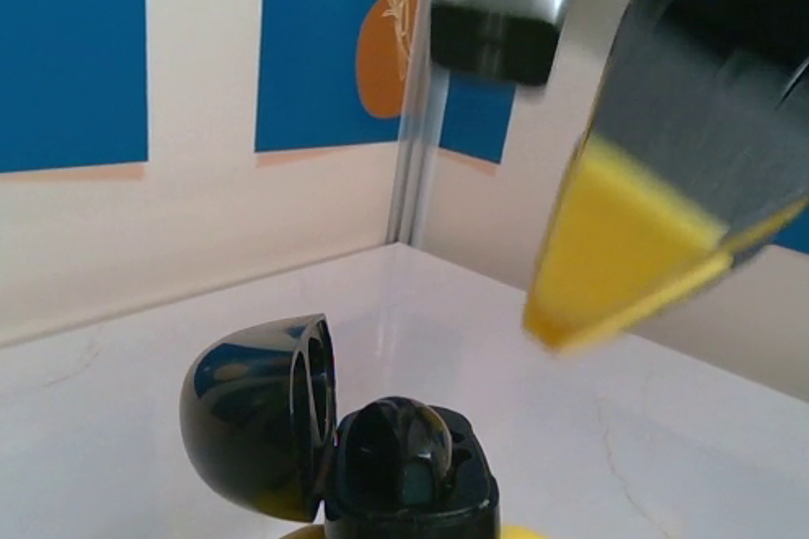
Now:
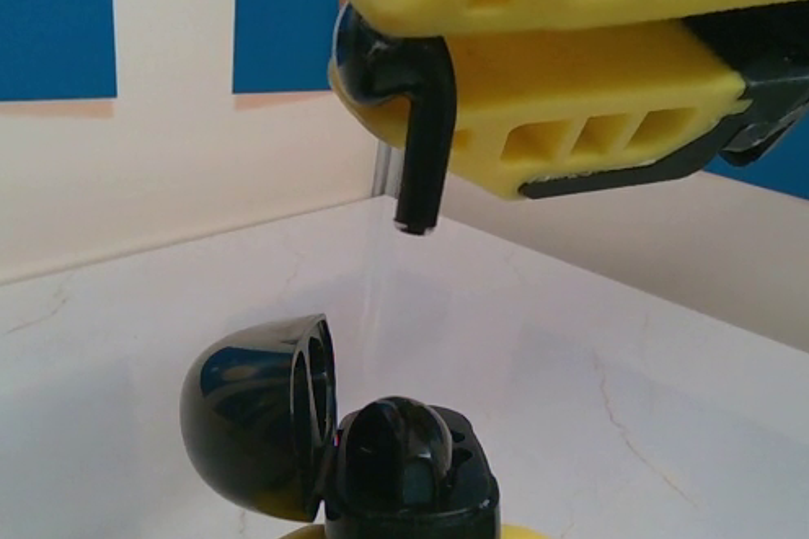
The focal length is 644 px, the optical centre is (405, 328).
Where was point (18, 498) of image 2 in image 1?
out of view
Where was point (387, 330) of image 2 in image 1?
[399, 381]
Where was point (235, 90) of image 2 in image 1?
[258, 149]
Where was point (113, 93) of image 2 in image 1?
[144, 157]
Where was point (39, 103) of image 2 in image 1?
[78, 169]
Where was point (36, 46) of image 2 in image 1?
[77, 118]
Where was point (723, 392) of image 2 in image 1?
[724, 443]
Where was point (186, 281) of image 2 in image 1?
[210, 333]
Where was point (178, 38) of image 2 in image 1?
[206, 104]
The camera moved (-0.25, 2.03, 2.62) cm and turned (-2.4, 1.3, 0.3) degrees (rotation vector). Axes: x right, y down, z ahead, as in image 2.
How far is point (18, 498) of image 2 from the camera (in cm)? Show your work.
Match in image 1: out of view, so can't triangulate
Depth by eye ≈ 30.9 cm
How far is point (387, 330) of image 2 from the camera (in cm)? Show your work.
Match in image 1: (399, 381)
Lens distortion: small
Corrected for the turn = (399, 381) rotated by (2.4, -1.3, -0.3) degrees = (385, 354)
Shift in y = 354 - 330 = 24 px
Pixels from centre = 354 - 328 = 26 px
Depth = (focal length · move down - pixels from centre · move ahead) / shift = (644 · 2.03 - 26 · 2.62) / 24 = (1307.32 - 68.12) / 24 = 1239.2 / 24 = 51.6 cm
